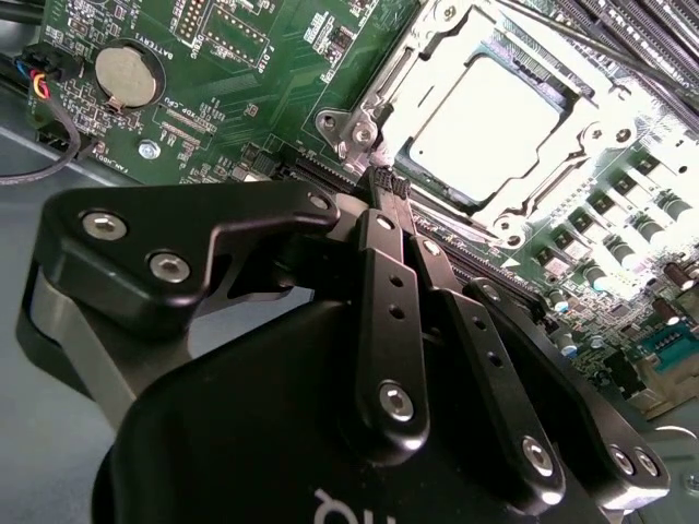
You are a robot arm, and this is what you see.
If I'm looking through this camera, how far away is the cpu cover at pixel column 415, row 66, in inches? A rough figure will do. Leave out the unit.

6

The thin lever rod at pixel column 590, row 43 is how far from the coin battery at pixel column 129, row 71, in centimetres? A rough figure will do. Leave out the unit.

15

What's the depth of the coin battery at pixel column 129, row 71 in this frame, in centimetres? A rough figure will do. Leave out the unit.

14

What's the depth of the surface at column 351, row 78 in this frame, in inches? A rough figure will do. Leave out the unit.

6

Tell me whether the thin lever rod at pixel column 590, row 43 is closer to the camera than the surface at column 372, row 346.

no

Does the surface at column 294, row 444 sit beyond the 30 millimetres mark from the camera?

yes

